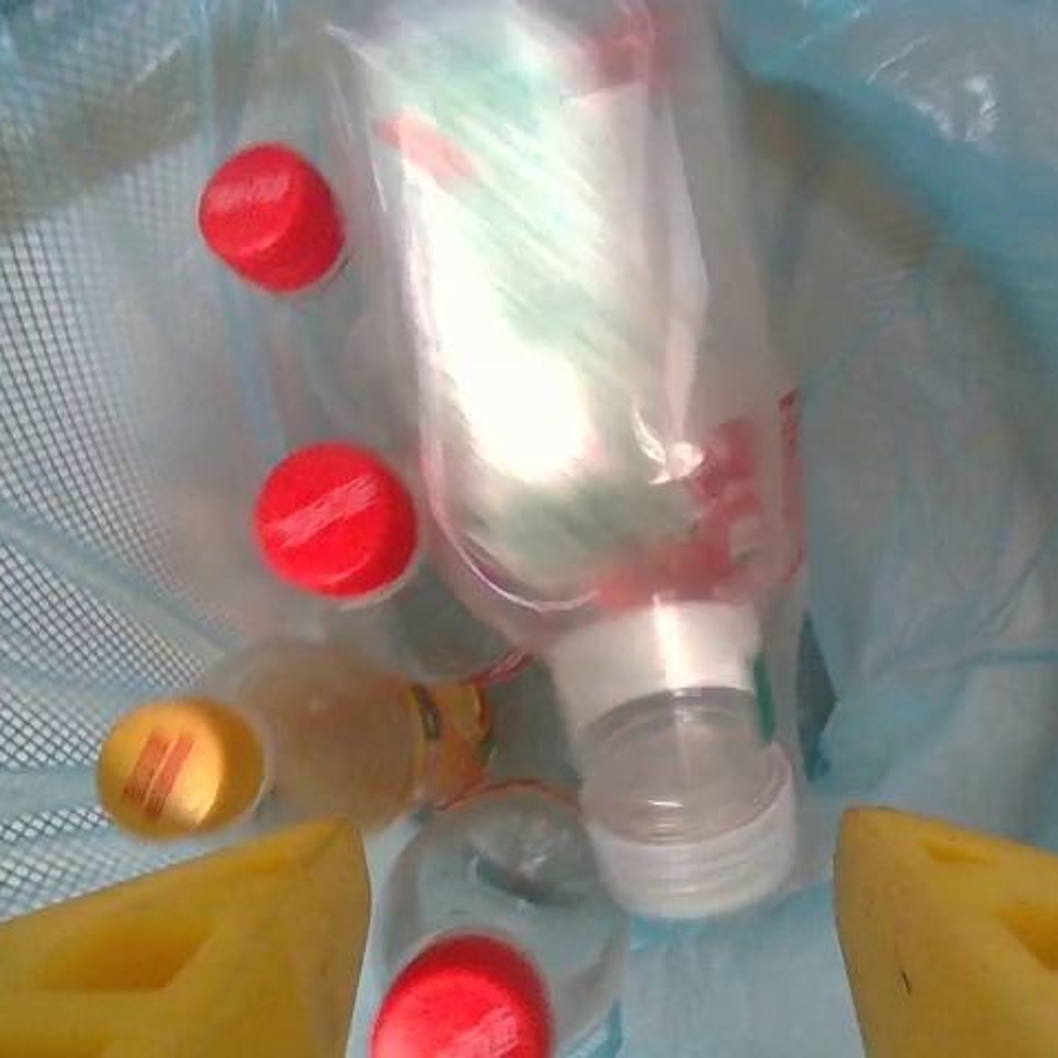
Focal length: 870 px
Which side of the orange cap at column 177, row 768 needs a block so the red cap at column 336, row 523 can't slide sideways into it, left or right, from the camera's view?
right
Suppose a robot must pull the red cap at column 336, row 523, not push it, so it ends up further off-centre in the image. Which side of the red cap at column 336, row 523 should the gripper hold, right or left?
left
